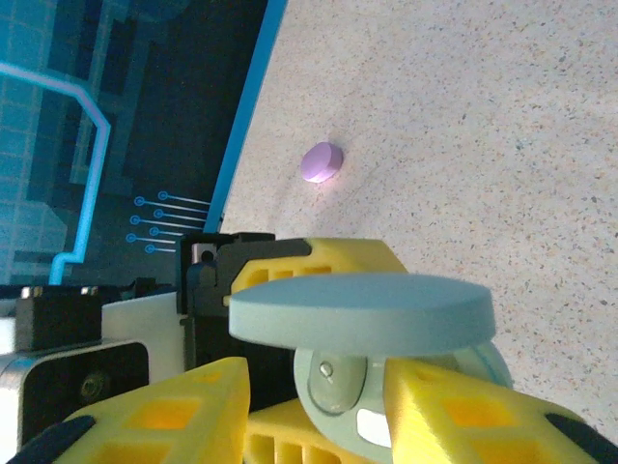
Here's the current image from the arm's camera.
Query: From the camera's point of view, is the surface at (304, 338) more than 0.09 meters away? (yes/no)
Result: no
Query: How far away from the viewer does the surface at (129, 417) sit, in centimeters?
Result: It's 6.5 centimeters away.
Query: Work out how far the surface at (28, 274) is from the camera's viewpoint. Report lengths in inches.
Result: Estimated at 24.8 inches.
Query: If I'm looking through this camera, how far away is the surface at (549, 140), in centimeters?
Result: Roughly 30.1 centimeters.
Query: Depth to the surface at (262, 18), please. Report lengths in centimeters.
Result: I'd estimate 69.5 centimeters.
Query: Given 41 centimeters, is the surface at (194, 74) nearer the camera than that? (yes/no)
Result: no
